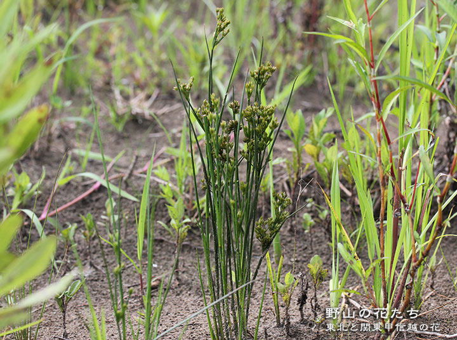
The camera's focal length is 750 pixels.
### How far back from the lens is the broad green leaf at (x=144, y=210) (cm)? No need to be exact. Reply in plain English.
The broad green leaf at (x=144, y=210) sits 66 cm from the camera.

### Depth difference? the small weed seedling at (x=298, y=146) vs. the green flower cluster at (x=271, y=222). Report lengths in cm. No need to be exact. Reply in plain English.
Measured from the camera, the small weed seedling at (x=298, y=146) sits behind the green flower cluster at (x=271, y=222) by 23 cm.

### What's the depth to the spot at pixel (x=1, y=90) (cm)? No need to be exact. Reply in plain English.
The distance between the lens and the spot at pixel (x=1, y=90) is 43 cm.

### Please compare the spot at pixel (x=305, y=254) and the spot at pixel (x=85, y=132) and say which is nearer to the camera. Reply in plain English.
Of the spot at pixel (x=305, y=254) and the spot at pixel (x=85, y=132), the camera is closer to the spot at pixel (x=305, y=254).

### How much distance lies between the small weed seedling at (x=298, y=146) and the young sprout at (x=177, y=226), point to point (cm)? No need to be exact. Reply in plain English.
Measured in 3D, the distance from the small weed seedling at (x=298, y=146) to the young sprout at (x=177, y=226) is 18 cm.

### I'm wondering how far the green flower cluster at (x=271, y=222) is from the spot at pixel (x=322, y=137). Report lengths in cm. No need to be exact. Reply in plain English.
The straight-line distance between the spot at pixel (x=322, y=137) and the green flower cluster at (x=271, y=222) is 25 cm.

